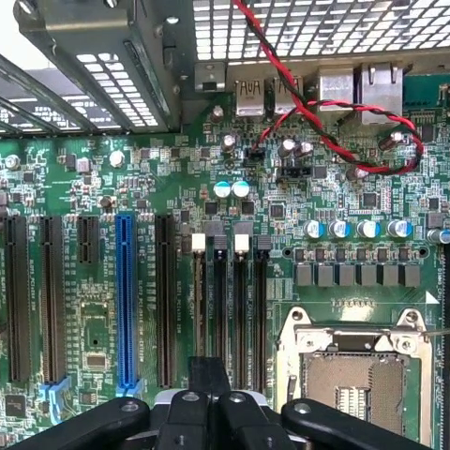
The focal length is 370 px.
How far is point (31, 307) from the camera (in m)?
0.204
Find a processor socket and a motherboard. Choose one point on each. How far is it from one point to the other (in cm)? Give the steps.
Processor socket: at (351, 367), depth ≈ 18.8 cm
Motherboard: at (113, 258), depth ≈ 20.0 cm
Offset across the image ≈ 13.5 cm
Depth offset = 20.0 − 18.8 = 1.2 cm
Straight-line distance = √(offset across the image² + depth offset²) = √(13.5² + 1.2²) = 13.6 cm
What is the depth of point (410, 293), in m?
0.185
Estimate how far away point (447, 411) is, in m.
0.185
